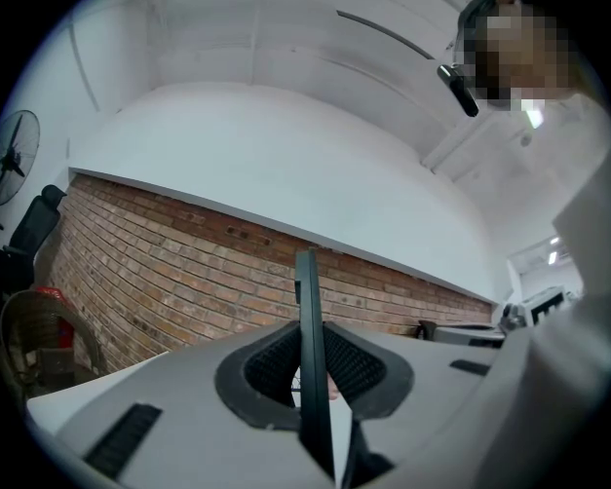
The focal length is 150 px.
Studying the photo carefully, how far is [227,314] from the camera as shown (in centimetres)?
54.5

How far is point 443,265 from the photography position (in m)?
0.784

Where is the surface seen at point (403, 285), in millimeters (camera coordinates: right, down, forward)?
(619, 261, 800)

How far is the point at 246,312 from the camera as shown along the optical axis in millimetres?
568

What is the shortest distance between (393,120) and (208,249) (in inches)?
83.64

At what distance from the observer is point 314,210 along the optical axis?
66.6 cm

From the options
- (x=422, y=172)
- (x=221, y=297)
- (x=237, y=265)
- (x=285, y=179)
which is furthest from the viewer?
(x=422, y=172)

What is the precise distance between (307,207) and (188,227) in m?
0.607

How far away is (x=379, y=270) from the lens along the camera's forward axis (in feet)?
2.614

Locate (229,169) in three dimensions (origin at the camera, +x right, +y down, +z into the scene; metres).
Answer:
(-0.382, -0.381, 0.646)

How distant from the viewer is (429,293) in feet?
2.720

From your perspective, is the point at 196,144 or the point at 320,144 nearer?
the point at 196,144

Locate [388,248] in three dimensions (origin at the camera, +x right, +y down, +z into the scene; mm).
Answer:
(427, 22, 695)

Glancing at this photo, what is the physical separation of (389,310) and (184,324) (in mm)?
1021

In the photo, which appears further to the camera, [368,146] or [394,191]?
[368,146]

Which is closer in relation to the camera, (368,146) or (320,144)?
(320,144)

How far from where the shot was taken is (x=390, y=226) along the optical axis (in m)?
0.759

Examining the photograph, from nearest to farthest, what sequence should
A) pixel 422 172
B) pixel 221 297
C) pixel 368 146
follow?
1. pixel 221 297
2. pixel 368 146
3. pixel 422 172

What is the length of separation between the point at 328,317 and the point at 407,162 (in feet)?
5.193

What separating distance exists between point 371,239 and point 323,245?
25.1 cm

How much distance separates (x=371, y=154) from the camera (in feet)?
3.332

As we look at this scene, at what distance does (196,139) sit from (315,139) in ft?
2.563

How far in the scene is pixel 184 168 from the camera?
1.938 ft
